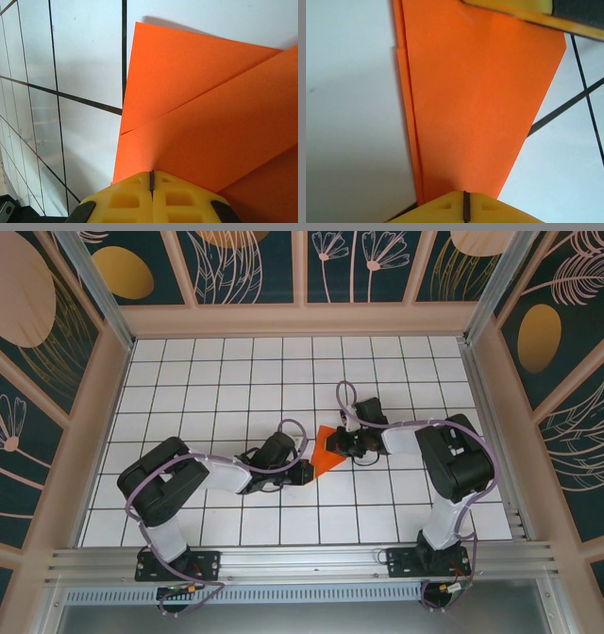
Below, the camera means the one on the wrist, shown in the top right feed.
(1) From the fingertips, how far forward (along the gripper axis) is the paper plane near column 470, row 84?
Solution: 0.029 meters.
